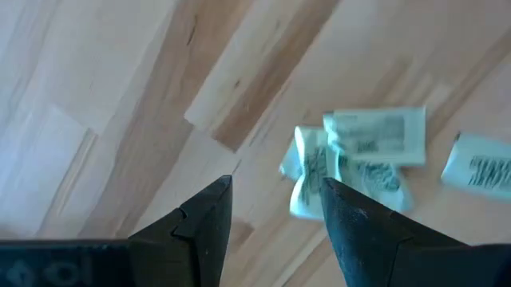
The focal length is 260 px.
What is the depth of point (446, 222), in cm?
17.5
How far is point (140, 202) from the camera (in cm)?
19.6
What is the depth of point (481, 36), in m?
0.150
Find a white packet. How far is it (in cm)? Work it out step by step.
Location: (378, 135)
Edges: (328, 136), (424, 136)
Size in the image = 424 - 328 = 96 px
Real size ≈ 6.0 cm
Distance from the camera = focal length × real size / size in the image = 260 × 6.0 / 96 = 16.2 cm
